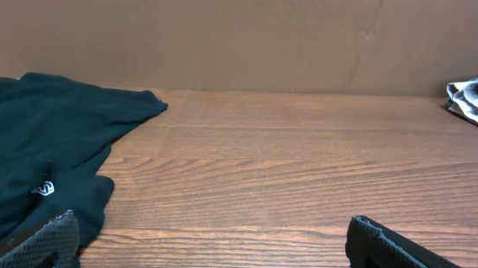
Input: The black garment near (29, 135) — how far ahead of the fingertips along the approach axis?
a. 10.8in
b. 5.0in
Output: a
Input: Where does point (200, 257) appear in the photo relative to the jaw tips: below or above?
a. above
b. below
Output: b
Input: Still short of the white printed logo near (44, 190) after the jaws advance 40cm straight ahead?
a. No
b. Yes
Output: a
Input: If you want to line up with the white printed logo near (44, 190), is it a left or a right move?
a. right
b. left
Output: b
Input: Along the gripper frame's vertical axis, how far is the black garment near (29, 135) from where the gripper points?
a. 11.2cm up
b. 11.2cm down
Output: b
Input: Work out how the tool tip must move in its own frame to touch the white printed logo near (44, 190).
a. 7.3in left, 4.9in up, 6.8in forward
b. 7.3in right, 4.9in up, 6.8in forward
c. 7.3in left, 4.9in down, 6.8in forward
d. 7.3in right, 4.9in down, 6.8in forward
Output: c
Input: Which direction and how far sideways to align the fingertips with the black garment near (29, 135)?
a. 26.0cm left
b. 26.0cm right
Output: a
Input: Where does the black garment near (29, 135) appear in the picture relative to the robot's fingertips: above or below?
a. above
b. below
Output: a
